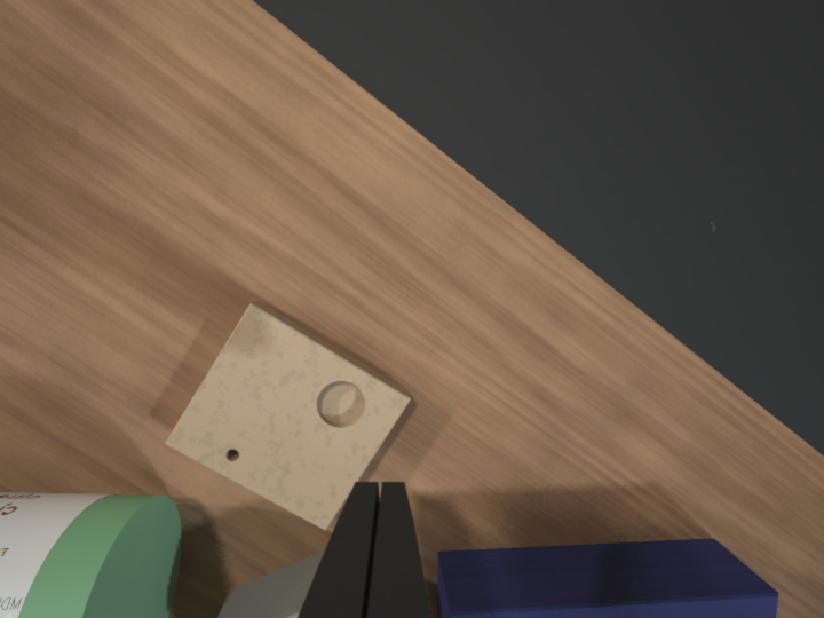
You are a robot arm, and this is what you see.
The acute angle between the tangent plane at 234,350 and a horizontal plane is 0°.
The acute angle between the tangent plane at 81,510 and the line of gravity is 2°.
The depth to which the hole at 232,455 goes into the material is 6 mm.
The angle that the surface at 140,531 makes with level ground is 90°.
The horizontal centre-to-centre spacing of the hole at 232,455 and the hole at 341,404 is 42 mm.
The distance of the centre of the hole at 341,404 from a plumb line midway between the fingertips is 18 mm.
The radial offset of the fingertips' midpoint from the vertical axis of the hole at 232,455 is 53 mm.
